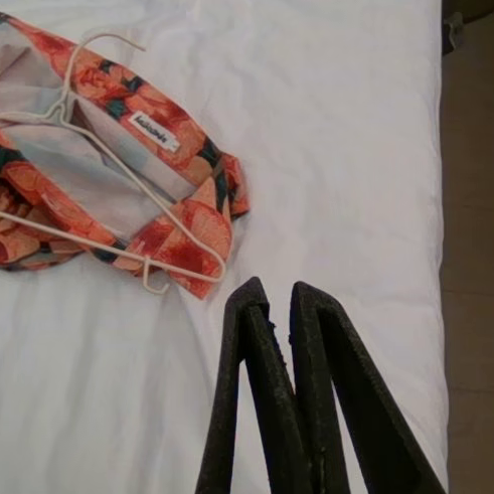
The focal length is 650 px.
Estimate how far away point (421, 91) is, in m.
0.694
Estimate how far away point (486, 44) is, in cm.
148.9
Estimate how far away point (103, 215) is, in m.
0.572
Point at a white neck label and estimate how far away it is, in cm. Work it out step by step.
Position in the image: (142, 121)
Edges: (133, 114), (178, 148)
Span in the image = √((178 - 133)² + (148 - 114)²) = 56 px
Actual span ≈ 5.5 cm
Distance from the camera = focal length × actual span / span in the image = 650 × 5.5 / 56 = 63.8 cm
